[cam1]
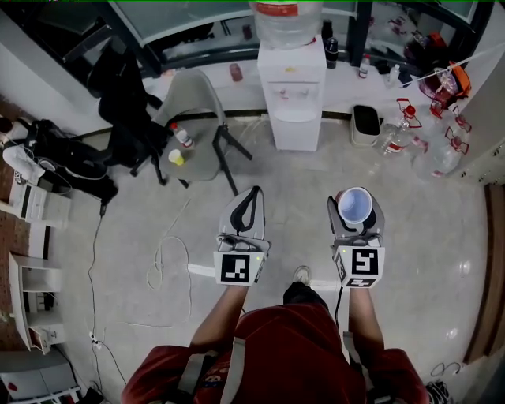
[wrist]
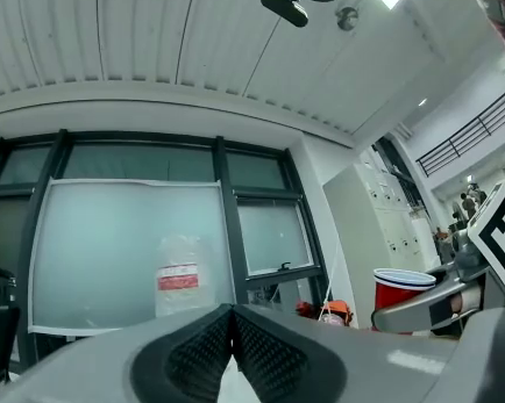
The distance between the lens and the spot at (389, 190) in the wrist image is 5.2 ft.
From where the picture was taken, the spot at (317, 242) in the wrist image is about 5.8 ft away.
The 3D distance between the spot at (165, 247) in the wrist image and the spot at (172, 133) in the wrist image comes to 4.9 ft.
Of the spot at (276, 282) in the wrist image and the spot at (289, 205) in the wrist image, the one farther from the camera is the spot at (289, 205) in the wrist image.
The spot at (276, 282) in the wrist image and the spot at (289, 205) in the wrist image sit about 2.9 ft from each other.
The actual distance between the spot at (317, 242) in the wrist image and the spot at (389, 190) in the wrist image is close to 3.0 ft.
